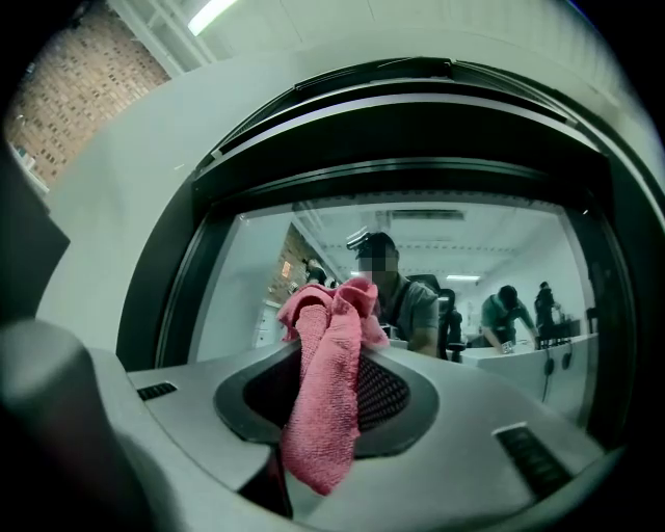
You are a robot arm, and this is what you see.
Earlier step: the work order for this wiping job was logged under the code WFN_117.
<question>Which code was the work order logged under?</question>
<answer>WFN_117</answer>
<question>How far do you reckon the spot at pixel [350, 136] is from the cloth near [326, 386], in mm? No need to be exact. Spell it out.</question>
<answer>two hundred fifty-three millimetres</answer>
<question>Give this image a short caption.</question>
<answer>Pink cloth before a reflective panel</answer>
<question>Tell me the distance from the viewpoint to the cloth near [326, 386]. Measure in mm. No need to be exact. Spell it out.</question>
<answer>seventy-one millimetres</answer>
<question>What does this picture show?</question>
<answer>A wide-angle view shows a pink cloth held up in front of a dark-framed reflective panel that mirrors a bright room with people in it.</answer>
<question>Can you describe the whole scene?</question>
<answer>A pink cloth hangs in front of a shiny panel with a thick dark frame, set in a pale surface. The panel reflects a bright white room where a person wearing something on their head stands close by and another person leans over a table further back. A brick wall and a ceiling light can be seen at the upper left.</answer>
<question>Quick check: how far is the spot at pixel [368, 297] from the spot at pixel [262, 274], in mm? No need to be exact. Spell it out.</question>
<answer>five hundred seventy-two millimetres</answer>
